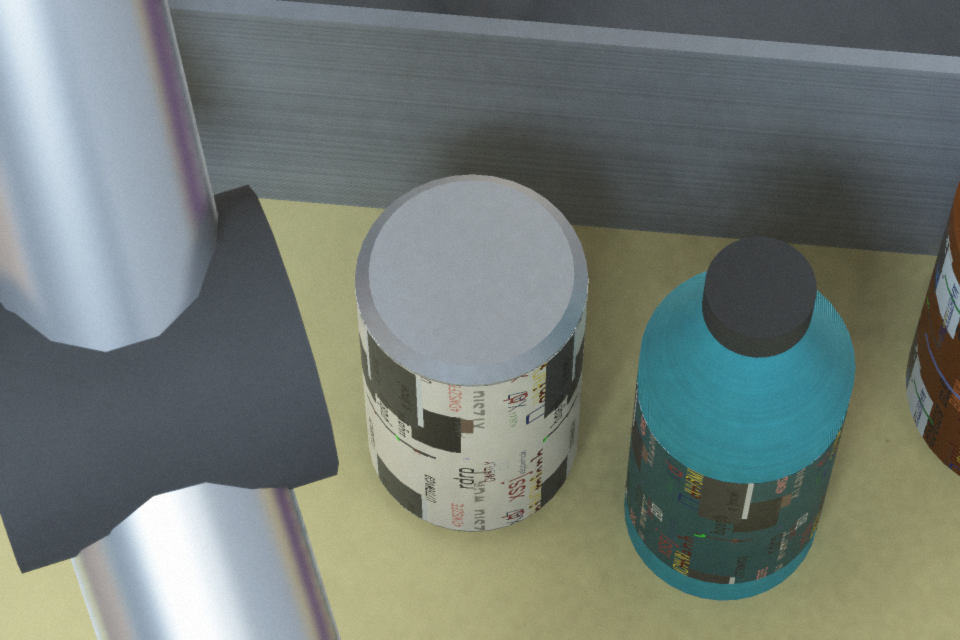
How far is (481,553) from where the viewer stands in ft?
3.335

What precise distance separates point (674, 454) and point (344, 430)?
5.83 inches

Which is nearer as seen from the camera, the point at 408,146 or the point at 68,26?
the point at 68,26

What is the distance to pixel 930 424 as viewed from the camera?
3.324 ft

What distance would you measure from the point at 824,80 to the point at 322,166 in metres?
0.173

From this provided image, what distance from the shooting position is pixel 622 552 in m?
1.017

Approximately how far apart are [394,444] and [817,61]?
0.169m

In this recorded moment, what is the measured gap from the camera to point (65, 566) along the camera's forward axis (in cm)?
101.5

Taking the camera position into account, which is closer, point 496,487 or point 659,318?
point 659,318

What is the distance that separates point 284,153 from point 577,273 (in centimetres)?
15.1

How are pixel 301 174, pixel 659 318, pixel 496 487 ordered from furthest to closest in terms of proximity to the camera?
pixel 301 174 → pixel 496 487 → pixel 659 318

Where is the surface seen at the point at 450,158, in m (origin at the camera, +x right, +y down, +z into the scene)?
(-0.009, -0.051, 1.030)

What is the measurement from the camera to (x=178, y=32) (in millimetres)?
973

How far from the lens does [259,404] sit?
0.564 metres

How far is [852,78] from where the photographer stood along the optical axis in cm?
95.9

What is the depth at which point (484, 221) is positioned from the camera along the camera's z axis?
0.928 meters

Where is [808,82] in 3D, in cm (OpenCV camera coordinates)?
(9.7, -7.0, 96.4)
